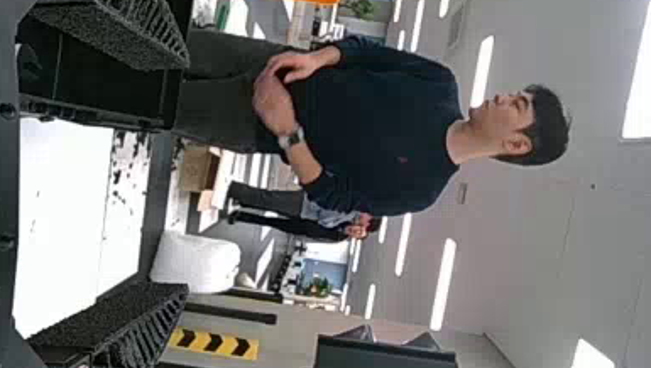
<question>What depth would a depth sensor at the camera report for point x=513, y=267, in m?</question>
<answer>3.02 metres</answer>
<question>For this image, determine the depth of point x=286, y=335. Measure in m.</question>
<answer>2.76 metres</answer>
<question>what depth is point x=213, y=363 at
Measure in m.</question>
<answer>2.49 metres</answer>
<question>Distance of point x=428, y=210 from the lens, in m?</question>
<answer>5.69 metres</answer>
